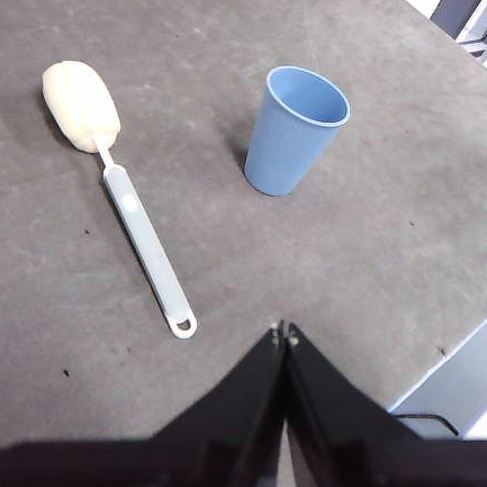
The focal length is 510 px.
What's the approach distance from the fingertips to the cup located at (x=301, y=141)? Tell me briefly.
That'd be 34.3 centimeters.
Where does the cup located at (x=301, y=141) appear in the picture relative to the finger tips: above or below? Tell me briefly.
In the picture, the cup located at (x=301, y=141) is above the finger tips.
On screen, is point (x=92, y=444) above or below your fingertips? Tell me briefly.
In the image, point (x=92, y=444) is below the fingertips.
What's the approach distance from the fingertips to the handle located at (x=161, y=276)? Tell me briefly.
That'd be 24.3 centimeters.
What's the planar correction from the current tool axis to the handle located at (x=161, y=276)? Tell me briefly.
Move 9.4 centimeters left and 9.3 centimeters down.
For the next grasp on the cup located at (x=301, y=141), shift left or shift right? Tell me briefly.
I'm going with right.
